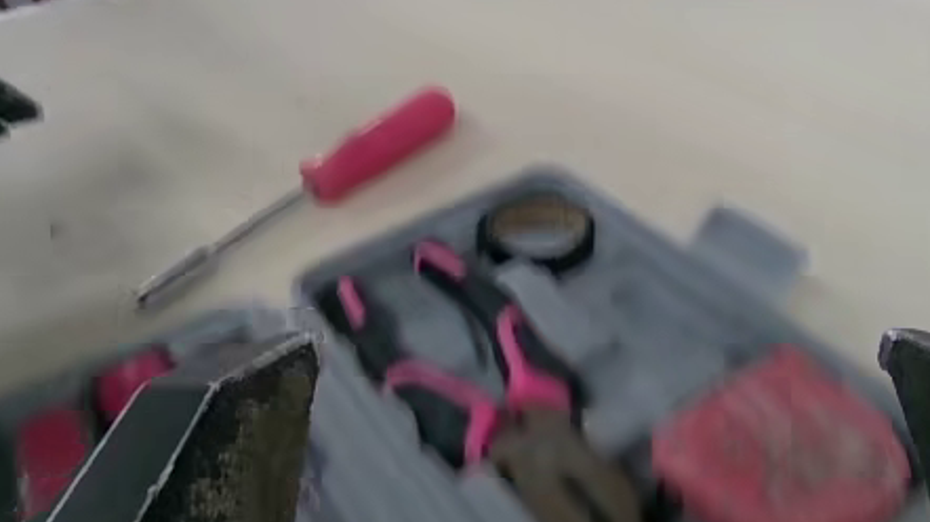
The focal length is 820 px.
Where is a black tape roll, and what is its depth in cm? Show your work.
Pixel: (543, 226)
Opposite edges: (480, 219), (594, 239)
Size in the image = sqrt((594 - 480)^2 + (239 - 219)^2) = 116 px
True size ≈ 4.2 cm
Depth = focal length * true size / size in the image = 820 * 4.2 / 116 = 29.7 cm
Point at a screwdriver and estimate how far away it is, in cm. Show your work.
Pixel: (421, 121)
Opposite edges: (135, 300), (452, 100)
Size in the image = sqrt((452 - 135)^2 + (300 - 100)^2) = 375 px
True size ≈ 16.5 cm
Depth = focal length * true size / size in the image = 820 * 16.5 / 375 = 36.1 cm
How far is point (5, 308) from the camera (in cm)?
32.6
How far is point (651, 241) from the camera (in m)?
0.285
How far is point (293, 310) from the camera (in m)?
0.273
